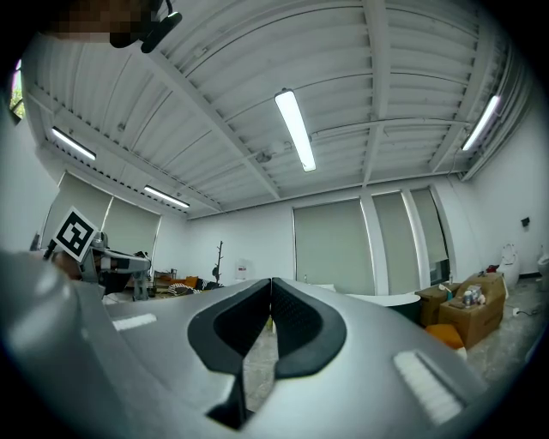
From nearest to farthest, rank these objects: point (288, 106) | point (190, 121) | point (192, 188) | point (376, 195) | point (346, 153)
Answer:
point (288, 106), point (190, 121), point (346, 153), point (376, 195), point (192, 188)

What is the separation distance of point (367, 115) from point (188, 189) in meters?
3.772

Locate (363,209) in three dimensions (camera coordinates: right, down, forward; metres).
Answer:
(1.989, -0.110, 2.430)

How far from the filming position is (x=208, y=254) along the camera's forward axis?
11.957ft

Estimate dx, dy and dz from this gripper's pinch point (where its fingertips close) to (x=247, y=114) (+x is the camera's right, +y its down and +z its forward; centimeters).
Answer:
(-27.6, -131.5, 127.9)

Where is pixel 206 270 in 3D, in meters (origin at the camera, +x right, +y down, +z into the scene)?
(-1.894, 1.660, 3.472)

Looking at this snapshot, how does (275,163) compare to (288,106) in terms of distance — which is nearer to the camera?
(288,106)

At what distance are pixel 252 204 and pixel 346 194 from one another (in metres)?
2.298

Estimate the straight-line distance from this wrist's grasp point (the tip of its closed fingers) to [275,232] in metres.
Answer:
2.982

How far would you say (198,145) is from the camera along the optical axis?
178.2cm

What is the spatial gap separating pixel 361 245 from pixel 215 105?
3359 millimetres

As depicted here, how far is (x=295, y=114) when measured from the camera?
1.111 meters

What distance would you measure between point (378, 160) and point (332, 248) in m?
1.975

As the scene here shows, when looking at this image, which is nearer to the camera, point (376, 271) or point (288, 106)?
point (288, 106)

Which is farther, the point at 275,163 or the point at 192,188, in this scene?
the point at 192,188

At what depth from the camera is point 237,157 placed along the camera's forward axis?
2093 mm

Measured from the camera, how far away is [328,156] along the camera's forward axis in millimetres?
2029

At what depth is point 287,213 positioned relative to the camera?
10.194 ft

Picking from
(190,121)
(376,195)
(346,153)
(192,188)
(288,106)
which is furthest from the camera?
(192,188)

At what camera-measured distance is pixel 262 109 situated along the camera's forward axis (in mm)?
1324

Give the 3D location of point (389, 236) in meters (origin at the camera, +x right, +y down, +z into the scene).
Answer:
(2.436, 0.436, 2.078)

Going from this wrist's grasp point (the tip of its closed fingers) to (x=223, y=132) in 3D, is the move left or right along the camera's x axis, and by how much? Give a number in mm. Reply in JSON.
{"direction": "left", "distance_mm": 576}

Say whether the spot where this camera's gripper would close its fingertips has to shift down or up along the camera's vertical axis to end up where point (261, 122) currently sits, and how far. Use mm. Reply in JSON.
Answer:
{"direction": "up", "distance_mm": 1267}

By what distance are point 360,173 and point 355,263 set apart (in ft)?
6.119

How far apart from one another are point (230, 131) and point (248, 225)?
2.351 m

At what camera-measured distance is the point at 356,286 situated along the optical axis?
81.68 inches

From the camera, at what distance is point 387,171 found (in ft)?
6.991
